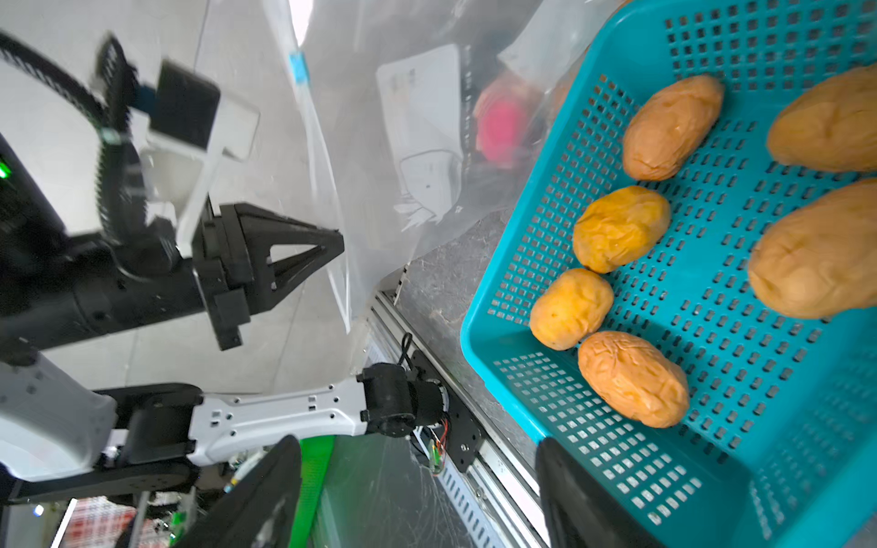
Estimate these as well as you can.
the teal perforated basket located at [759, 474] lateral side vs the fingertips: right
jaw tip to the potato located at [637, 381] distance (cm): 24.0
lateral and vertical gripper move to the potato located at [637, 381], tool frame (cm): right by 17.6 and down by 9.9
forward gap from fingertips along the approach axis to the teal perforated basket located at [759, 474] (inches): 3.0
